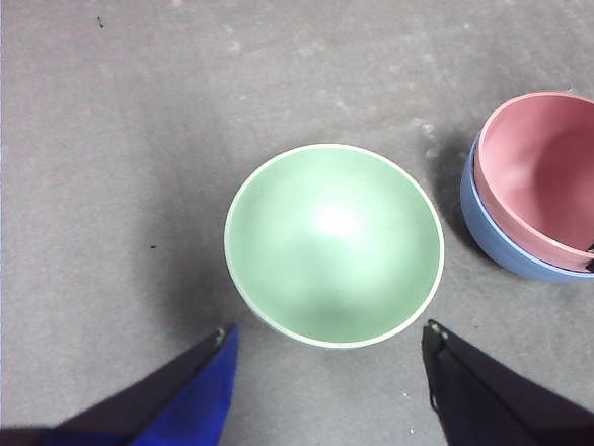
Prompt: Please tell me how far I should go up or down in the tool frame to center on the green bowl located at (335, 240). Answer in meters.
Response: 0.06 down

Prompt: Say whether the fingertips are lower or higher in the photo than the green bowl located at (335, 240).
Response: lower

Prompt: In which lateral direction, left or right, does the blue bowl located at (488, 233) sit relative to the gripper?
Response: right

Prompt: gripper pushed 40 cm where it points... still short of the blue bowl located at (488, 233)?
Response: no

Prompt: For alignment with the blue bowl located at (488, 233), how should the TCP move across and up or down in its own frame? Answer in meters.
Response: 0.11 right, then 0.04 down

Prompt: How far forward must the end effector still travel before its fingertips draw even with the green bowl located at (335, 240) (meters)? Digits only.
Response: 0.26

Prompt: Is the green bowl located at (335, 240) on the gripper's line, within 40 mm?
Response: no

